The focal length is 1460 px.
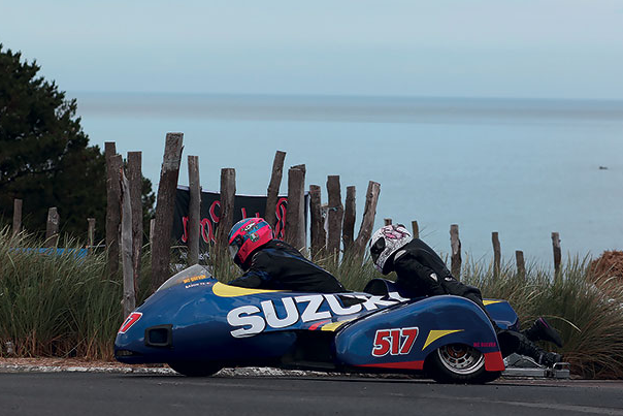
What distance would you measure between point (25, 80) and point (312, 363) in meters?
43.3

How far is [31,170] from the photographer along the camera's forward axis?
54.0m

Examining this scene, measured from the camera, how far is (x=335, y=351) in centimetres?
1406

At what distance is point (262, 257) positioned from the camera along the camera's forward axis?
580 inches

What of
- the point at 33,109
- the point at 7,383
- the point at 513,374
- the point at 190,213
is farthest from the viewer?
the point at 33,109

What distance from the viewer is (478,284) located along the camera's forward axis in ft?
66.3

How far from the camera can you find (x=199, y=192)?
1935 cm

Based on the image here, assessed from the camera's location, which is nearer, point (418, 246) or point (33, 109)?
point (418, 246)

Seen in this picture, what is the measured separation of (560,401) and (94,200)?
42342 millimetres

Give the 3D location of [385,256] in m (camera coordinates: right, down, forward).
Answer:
(0.77, 0.51, 15.18)

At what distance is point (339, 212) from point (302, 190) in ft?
6.51

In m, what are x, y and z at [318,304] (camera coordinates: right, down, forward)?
(0.07, 0.95, 14.48)

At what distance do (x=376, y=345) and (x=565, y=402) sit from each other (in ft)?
7.05

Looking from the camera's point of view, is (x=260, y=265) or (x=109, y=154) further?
(x=109, y=154)

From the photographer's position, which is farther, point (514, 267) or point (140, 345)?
point (514, 267)

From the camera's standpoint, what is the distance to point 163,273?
703 inches

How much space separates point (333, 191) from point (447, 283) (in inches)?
339

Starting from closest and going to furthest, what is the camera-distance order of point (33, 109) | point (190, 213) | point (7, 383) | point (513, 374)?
point (7, 383)
point (513, 374)
point (190, 213)
point (33, 109)

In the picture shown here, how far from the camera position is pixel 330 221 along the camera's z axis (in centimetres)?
2211

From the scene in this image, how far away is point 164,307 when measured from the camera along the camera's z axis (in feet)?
46.6

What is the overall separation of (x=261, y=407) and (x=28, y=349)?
6.29 meters

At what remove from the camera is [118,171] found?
17802 millimetres

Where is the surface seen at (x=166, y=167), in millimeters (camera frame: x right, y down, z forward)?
(-1769, -491, 17770)
